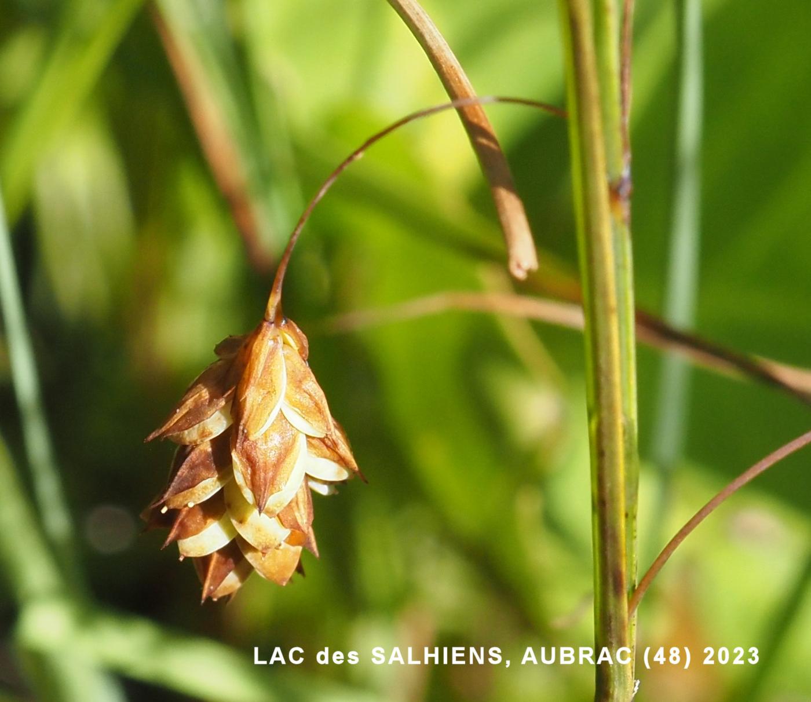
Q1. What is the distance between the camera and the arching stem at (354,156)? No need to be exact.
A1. Roughly 0.06 m.

